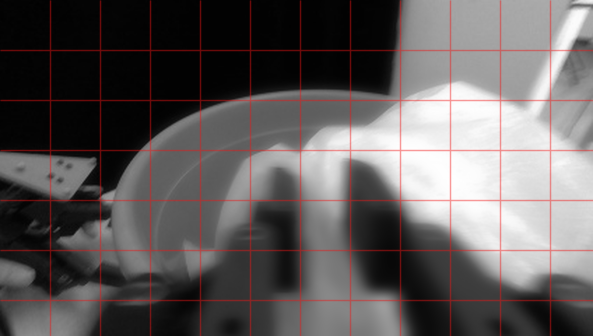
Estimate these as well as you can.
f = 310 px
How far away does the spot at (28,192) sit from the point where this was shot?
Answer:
27.7 centimetres
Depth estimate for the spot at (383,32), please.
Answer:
169.3 centimetres
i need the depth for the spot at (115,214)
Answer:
12.8 centimetres
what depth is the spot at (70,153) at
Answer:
106.5 centimetres
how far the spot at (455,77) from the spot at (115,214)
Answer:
185.2 centimetres
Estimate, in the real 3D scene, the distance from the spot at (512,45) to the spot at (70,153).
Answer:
191.5 centimetres
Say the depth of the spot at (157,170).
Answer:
17.3 centimetres
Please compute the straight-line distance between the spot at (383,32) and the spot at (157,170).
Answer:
179.1 centimetres
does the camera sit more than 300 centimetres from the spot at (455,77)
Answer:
Nope
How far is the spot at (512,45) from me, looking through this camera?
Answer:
141.3 centimetres
